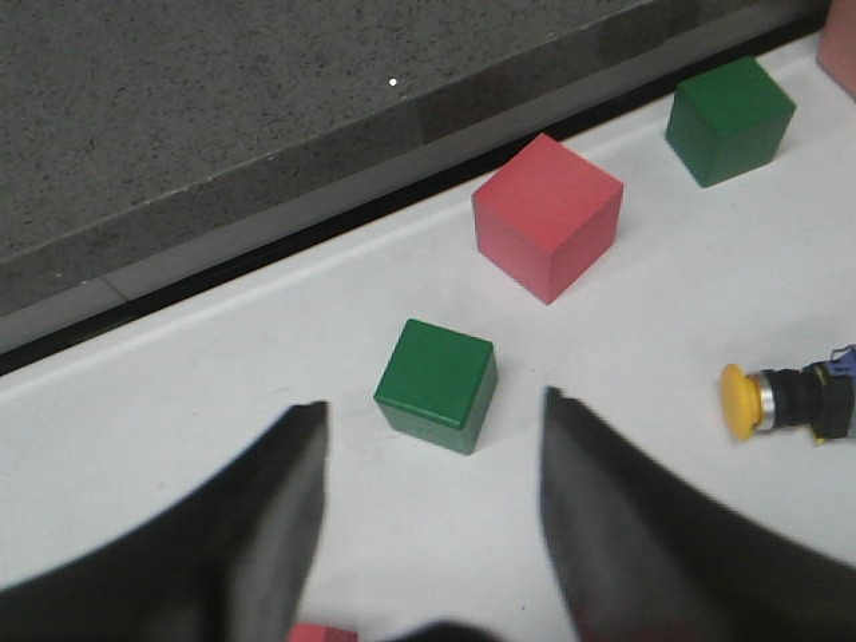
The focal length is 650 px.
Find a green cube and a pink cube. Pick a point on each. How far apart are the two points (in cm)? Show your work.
Green cube: pixel (438, 381), depth ≈ 33.4 cm
Pink cube: pixel (549, 207), depth ≈ 36.3 cm
Difference across the image ≈ 11.1 cm
Depth difference = 36.3 − 33.4 = 2.9 cm
Distance = √(difference across the image² + depth difference²) = √(11.1² + 2.9²) = 11.5 cm
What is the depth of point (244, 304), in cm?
43.6
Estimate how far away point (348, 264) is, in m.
0.439
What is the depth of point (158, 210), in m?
0.365
